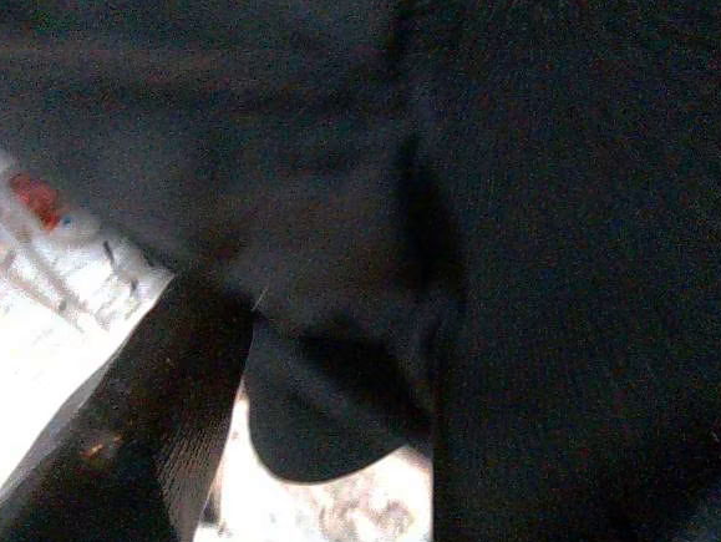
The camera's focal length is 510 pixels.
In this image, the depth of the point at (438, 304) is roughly 3.0 inches.
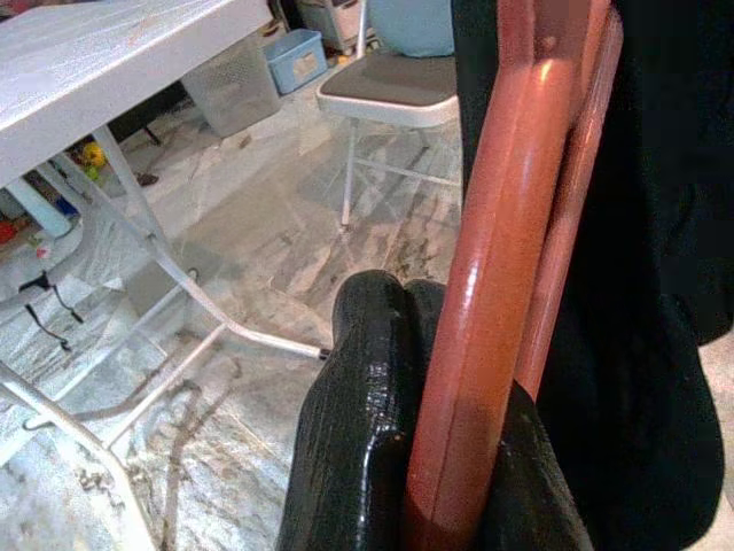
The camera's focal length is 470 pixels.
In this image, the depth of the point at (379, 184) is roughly 53.9 inches.
